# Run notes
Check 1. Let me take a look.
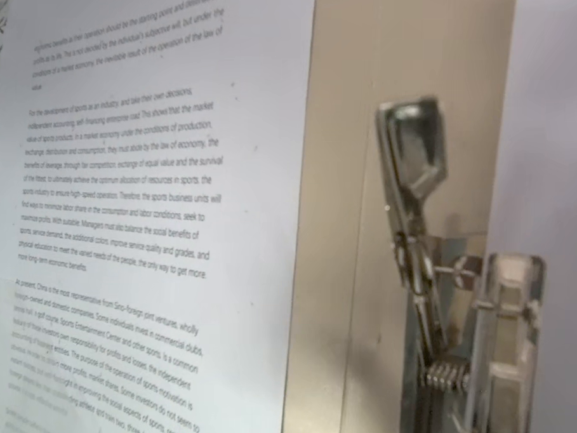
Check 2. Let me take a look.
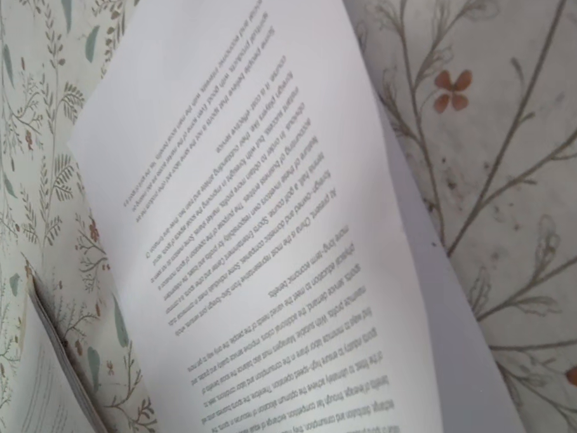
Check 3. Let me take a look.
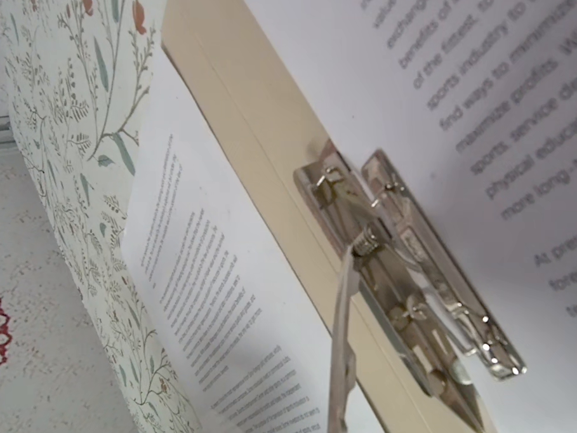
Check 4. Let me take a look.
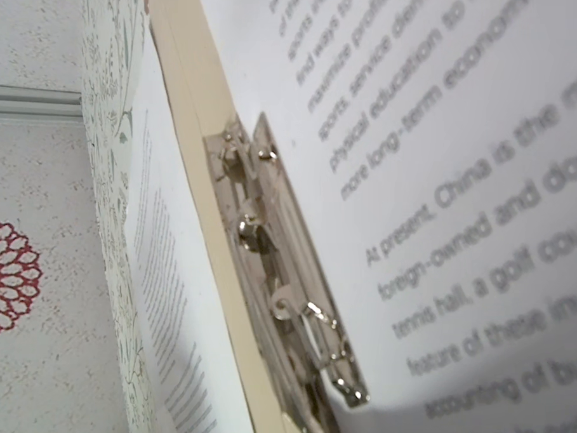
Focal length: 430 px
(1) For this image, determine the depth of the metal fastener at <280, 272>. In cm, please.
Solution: 11.1 cm
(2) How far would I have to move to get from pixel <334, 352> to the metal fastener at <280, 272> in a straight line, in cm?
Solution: 2.7 cm
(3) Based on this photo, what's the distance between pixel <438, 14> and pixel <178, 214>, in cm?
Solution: 16.2 cm
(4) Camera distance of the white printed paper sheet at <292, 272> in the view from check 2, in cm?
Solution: 16.9 cm
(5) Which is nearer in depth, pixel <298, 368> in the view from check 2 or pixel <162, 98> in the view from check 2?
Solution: Pixel <298, 368> in the view from check 2
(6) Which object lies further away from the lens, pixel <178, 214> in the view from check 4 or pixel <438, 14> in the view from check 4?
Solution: Pixel <178, 214> in the view from check 4
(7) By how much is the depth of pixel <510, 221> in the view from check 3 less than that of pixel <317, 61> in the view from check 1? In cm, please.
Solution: 4.2 cm
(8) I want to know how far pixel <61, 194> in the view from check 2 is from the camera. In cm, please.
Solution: 32.4 cm
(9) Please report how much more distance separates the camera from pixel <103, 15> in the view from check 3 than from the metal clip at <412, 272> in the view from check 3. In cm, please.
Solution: 14.8 cm
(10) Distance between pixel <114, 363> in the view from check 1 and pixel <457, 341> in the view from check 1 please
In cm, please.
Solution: 15.1 cm
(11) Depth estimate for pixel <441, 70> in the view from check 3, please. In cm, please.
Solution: 10.5 cm
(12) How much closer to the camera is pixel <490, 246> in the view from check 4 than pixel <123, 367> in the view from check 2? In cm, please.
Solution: 23.1 cm
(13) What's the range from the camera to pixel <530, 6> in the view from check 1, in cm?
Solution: 10.4 cm
